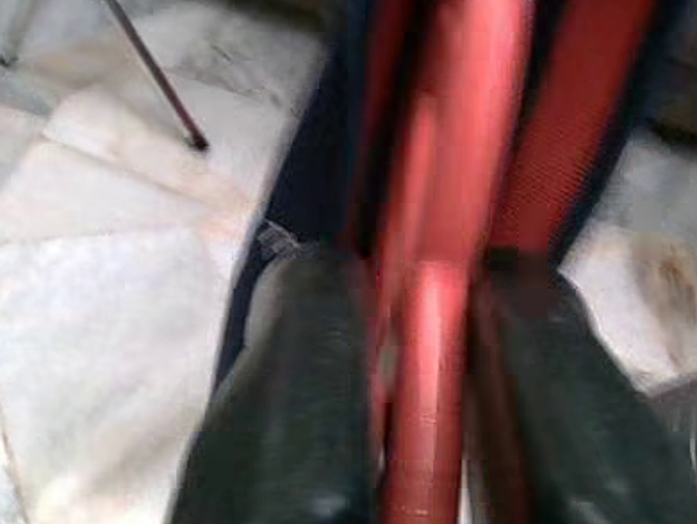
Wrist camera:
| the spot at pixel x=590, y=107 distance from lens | 0.103 metres |
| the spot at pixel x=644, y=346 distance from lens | 0.975 metres |
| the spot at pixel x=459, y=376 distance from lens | 0.083 metres |
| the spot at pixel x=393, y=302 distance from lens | 0.092 metres |
